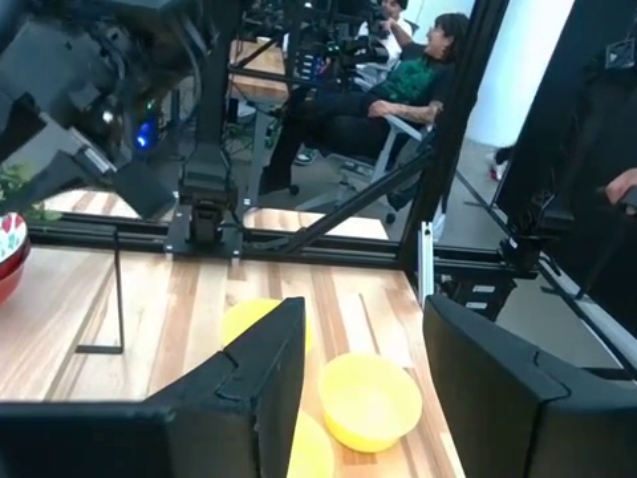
Pixel (246,171) and pixel (222,262) differ in depth, and the closer of them is pixel (222,262).
Relative to the camera, pixel (459,206) sits at a depth of 3.15 m.
Judging by eye, pixel (69,71) is 0.30 m from the camera.
Pixel (13,237) sits 0.37 m from the camera.
Pixel (515,324) sits 2.11 m from the camera.
